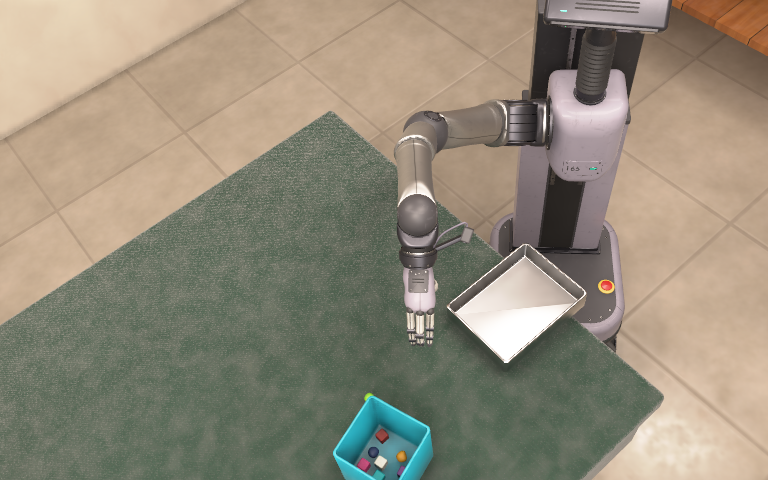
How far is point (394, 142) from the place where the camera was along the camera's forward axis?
291.1 cm

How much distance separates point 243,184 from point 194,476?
0.729 meters

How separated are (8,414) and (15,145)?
76.57 inches

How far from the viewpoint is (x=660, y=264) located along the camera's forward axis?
247.3 cm

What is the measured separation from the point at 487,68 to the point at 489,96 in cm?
16.8

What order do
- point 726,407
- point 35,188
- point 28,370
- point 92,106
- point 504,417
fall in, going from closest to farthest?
point 504,417 < point 28,370 < point 726,407 < point 35,188 < point 92,106

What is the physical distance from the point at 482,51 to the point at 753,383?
173.0 cm

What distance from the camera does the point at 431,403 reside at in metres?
1.445

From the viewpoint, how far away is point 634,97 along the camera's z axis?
2920 mm

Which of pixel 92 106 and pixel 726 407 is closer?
pixel 726 407

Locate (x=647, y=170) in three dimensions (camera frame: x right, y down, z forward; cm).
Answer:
(98.7, -26.0, 270.5)

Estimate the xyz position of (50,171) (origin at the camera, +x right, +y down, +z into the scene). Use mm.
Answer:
(-1389, -285, 3010)

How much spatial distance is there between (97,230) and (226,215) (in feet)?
4.152

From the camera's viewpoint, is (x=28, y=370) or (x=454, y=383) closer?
(x=454, y=383)

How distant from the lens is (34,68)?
3.046 meters

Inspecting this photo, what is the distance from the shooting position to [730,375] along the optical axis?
2229mm

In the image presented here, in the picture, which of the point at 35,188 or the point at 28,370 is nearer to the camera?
the point at 28,370

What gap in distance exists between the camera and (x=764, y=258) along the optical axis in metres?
2.447

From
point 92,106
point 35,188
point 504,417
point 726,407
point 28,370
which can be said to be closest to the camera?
point 504,417

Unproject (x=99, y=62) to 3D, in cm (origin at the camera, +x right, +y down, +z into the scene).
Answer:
(-127.0, -79.2, 322.4)

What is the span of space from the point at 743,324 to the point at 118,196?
2.334 m

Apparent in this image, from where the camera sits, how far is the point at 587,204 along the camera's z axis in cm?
205.2

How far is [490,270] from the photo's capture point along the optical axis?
5.083 ft
